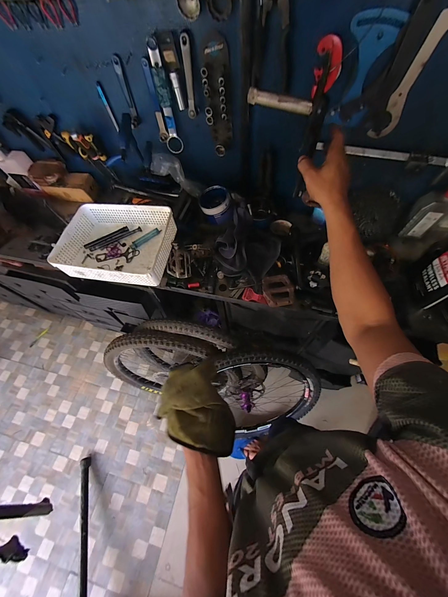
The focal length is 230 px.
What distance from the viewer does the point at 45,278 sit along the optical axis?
99.8cm

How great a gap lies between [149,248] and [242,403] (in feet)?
2.657

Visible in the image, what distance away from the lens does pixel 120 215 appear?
0.775 m

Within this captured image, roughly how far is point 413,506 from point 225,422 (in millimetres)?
314

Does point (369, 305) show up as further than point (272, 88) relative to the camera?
No

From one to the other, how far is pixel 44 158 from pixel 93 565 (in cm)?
182.0

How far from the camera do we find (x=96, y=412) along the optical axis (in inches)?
54.75

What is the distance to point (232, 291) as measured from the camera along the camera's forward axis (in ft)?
2.455

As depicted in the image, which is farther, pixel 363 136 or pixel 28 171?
pixel 28 171

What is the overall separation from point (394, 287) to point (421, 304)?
3.26 inches

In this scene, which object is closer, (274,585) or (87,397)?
(274,585)

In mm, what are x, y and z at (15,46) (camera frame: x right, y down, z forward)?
(-576, -696, 635)

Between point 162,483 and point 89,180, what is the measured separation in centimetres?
150.4

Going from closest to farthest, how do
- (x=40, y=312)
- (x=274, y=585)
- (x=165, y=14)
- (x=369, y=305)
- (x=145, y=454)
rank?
(x=274, y=585) → (x=369, y=305) → (x=165, y=14) → (x=145, y=454) → (x=40, y=312)

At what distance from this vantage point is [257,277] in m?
0.743

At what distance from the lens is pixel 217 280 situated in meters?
0.778

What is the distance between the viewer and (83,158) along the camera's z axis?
0.850 m

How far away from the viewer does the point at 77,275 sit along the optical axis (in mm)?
692

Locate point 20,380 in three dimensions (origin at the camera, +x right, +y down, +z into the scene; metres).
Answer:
(-1.321, 0.532, 1.490)

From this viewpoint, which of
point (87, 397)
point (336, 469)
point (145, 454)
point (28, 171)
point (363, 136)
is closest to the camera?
point (336, 469)

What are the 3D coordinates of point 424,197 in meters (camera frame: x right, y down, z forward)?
(0.614, -0.309, 0.705)

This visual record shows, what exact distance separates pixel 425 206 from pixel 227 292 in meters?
0.658

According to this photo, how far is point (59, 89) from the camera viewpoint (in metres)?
0.704
